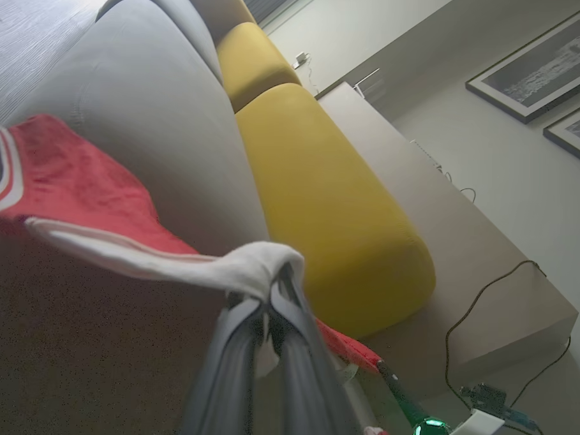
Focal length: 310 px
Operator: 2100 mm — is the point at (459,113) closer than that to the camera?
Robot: Yes
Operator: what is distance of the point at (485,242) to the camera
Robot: 944 mm
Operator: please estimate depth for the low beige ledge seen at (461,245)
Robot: 973 mm
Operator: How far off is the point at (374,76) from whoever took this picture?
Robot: 1853 mm
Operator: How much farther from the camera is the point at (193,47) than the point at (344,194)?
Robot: 415 mm
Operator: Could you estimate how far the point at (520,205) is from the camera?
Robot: 1201 mm
